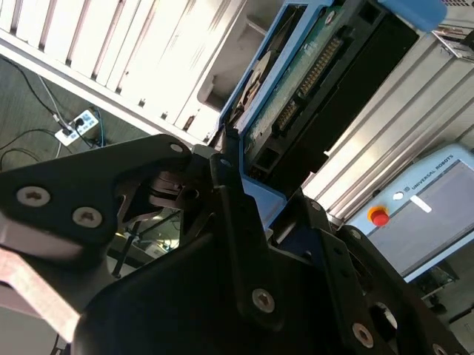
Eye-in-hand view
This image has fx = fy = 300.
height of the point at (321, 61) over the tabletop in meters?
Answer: Its height is 0.344 meters.
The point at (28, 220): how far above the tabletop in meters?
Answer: Its height is 0.416 meters.
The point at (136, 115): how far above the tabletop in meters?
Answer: It's 0.000 meters up.
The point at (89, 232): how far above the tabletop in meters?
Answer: Its height is 0.414 meters.
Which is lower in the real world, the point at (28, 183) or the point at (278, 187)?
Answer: The point at (278, 187) is lower.
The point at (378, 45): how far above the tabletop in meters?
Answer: Its height is 0.349 meters.
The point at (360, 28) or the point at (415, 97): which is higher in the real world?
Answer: It's the point at (360, 28).
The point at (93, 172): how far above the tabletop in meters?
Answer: Its height is 0.394 meters.
